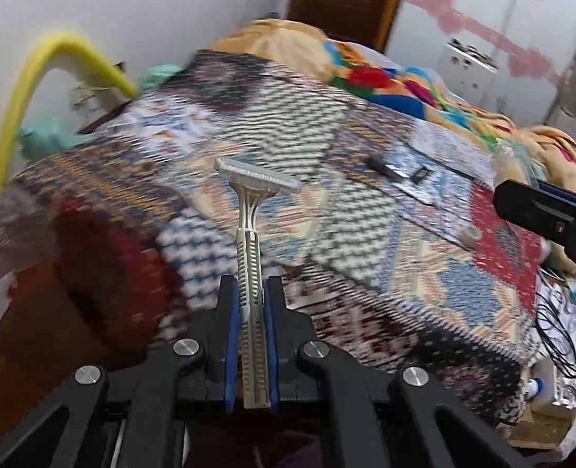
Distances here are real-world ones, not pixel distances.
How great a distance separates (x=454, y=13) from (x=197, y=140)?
2164 mm

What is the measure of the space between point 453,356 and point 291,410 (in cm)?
41.7

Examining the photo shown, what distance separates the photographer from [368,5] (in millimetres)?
2218

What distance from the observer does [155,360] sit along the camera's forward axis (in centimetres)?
7.4

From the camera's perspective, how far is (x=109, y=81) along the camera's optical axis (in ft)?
3.433

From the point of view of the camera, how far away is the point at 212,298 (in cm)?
36.6

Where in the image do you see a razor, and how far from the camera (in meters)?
(253,245), 0.134 meters

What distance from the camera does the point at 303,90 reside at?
2.215ft

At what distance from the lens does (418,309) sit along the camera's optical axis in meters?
0.405

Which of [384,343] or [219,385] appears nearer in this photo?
[219,385]

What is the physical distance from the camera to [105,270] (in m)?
0.371

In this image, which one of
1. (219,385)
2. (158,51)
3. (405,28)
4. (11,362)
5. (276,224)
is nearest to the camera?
(219,385)

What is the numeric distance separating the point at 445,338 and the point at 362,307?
0.135 meters

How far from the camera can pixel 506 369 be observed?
1.241 feet

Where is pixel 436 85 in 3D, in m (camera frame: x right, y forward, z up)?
(0.621, 1.098, 0.580)

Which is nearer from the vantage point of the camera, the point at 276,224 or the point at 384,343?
the point at 384,343

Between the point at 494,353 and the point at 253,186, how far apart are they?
0.452 m

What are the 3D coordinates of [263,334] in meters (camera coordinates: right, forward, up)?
(-0.008, 0.113, -0.037)
